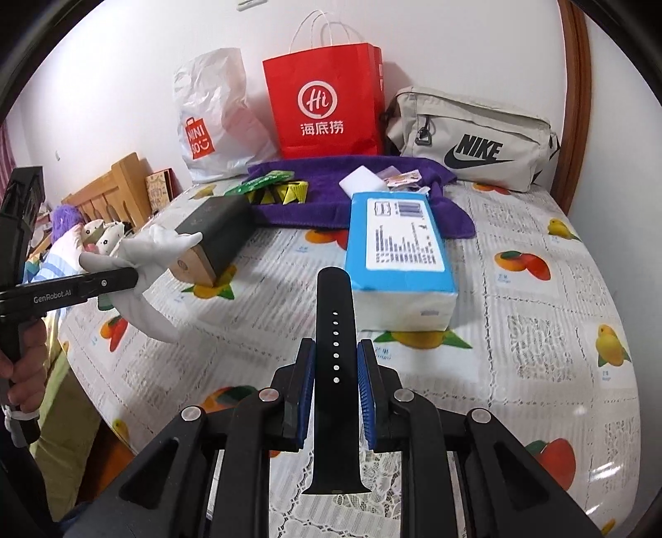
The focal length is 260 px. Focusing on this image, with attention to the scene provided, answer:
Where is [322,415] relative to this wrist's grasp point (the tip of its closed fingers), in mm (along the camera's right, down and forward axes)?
(-7, 22, -29)

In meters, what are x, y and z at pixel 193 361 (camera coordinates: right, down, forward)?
(-0.141, 0.079, 0.214)

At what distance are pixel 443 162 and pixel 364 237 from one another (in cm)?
32.9

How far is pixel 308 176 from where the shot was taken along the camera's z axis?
480mm

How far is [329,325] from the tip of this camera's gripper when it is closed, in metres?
0.01

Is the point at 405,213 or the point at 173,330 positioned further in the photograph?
the point at 405,213

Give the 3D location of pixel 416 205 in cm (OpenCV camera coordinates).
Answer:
(8.7, -8.1, 25.8)

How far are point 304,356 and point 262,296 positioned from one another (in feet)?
0.59

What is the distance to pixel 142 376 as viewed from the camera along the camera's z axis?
0.20m

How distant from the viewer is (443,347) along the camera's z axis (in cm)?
20.2

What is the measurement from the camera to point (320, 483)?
0.243ft

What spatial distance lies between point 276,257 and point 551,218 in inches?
19.00

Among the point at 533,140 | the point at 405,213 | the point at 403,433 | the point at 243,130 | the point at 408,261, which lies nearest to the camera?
the point at 403,433

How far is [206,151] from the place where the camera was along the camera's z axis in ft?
1.56

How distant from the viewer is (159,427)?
15.9cm

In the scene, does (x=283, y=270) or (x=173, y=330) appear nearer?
(x=173, y=330)

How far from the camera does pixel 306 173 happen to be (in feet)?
1.58

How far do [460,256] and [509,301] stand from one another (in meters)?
0.09

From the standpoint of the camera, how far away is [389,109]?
0.46 meters

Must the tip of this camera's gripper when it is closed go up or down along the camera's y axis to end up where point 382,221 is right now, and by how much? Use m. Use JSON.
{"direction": "up", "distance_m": 0.094}

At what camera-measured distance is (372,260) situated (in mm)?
204

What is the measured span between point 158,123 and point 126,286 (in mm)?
878

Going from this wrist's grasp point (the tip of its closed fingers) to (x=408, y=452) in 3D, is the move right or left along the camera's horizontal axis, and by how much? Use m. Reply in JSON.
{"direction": "right", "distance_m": 0.018}

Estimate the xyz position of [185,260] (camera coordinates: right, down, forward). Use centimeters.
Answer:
(-17.9, -2.5, 26.4)

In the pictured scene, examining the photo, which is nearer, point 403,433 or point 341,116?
point 403,433

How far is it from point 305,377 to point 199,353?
0.606 feet

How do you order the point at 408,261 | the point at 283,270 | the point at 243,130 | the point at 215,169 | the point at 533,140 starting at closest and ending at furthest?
the point at 408,261, the point at 283,270, the point at 533,140, the point at 243,130, the point at 215,169
